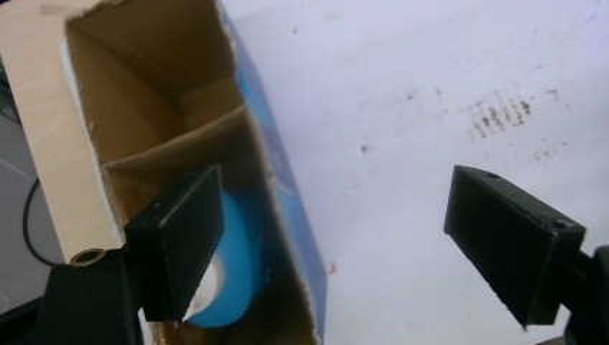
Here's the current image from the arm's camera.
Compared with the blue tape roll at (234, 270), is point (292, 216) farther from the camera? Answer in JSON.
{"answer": true}

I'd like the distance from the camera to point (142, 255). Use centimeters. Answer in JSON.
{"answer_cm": 6.8}

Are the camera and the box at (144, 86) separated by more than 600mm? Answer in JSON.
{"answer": false}

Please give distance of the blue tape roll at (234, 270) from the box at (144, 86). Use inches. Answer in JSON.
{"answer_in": 7.8}

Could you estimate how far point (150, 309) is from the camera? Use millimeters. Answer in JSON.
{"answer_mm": 72}

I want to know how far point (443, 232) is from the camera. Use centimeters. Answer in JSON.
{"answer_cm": 33.7}

